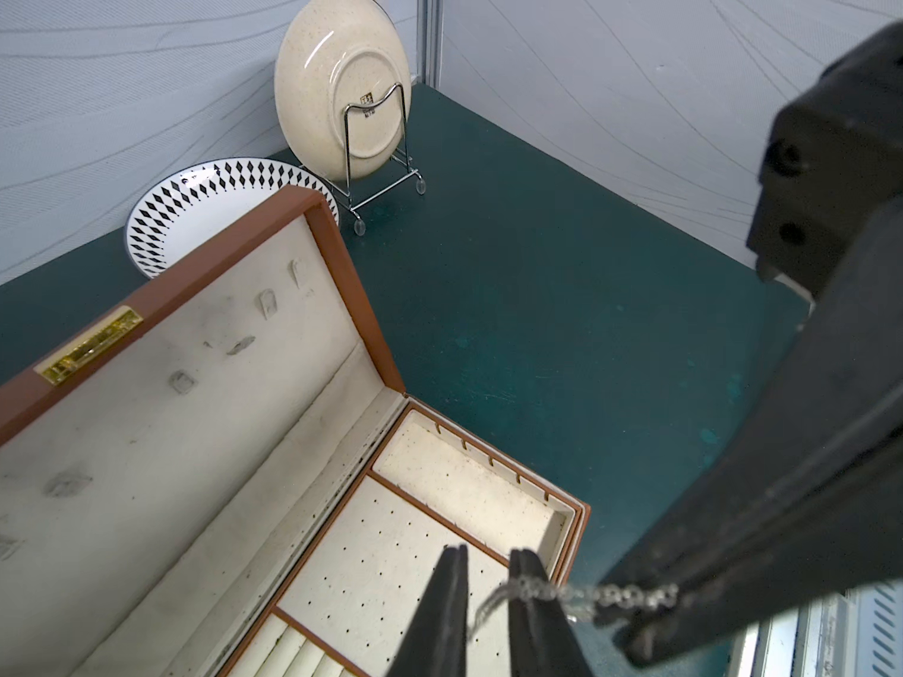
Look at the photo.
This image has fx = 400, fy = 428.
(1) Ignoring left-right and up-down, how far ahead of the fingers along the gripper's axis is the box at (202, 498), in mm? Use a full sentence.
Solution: The approach depth from the fingertips to the box at (202, 498) is about 95 mm.
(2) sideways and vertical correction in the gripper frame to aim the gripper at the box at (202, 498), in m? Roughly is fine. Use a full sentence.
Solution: In gripper coordinates, pointing the fingers straight at the box at (202, 498) calls for a shift of 0.16 m left and 0.08 m down.
